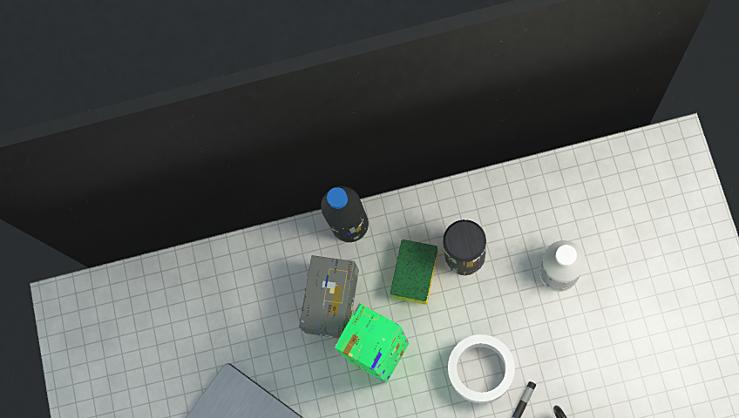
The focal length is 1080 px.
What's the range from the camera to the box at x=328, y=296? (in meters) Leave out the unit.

1.69

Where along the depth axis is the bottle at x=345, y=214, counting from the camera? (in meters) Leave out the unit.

1.65

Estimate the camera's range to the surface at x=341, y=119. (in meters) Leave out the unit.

1.72

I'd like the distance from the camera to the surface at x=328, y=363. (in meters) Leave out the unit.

1.74

